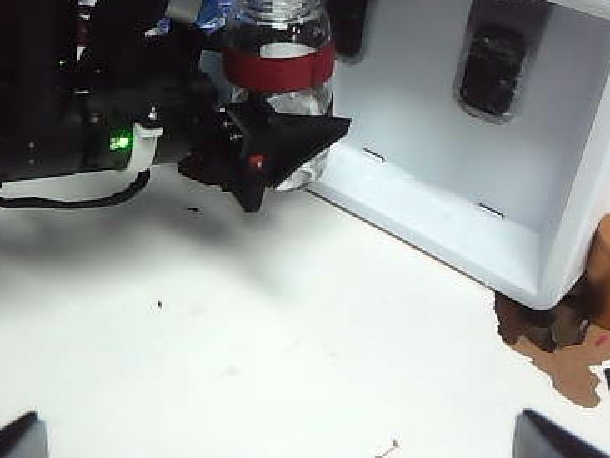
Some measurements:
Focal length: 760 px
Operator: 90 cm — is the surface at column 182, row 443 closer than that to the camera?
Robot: yes
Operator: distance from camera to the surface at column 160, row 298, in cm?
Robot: approx. 52.1 cm
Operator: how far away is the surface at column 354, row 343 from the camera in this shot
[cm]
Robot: approx. 49.7 cm
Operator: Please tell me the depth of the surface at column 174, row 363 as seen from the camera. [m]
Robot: approx. 0.482 m
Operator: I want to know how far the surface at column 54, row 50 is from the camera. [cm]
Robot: approx. 34.0 cm
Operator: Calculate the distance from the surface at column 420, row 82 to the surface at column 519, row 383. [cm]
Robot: approx. 20.8 cm
